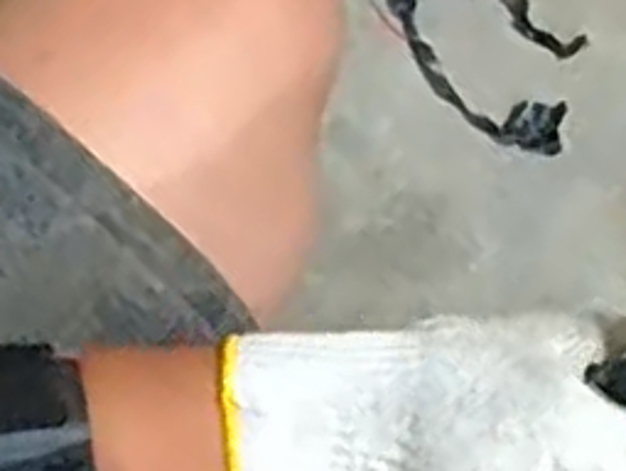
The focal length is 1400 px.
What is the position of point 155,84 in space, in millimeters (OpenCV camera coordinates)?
(-52, -49, 459)

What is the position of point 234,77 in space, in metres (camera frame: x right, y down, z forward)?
(-0.026, -0.053, 0.468)

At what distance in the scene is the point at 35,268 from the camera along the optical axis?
1.432ft

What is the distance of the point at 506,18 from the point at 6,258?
494 mm

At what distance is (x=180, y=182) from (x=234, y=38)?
0.169 ft

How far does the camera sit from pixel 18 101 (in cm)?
44.2

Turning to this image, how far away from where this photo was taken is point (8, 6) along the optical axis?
1.571ft

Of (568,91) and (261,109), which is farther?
(568,91)

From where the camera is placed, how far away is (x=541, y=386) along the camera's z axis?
0.380m

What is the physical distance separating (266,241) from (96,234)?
65 millimetres

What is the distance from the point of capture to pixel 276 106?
475mm

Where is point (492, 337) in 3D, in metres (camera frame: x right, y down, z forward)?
(0.050, 0.029, 0.392)

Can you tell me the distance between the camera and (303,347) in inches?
15.77

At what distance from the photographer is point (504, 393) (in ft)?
1.244

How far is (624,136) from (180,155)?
0.444 m

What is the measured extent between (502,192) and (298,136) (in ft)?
1.221

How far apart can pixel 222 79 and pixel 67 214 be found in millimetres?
70

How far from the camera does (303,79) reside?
48.3cm

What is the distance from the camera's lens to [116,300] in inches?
17.55
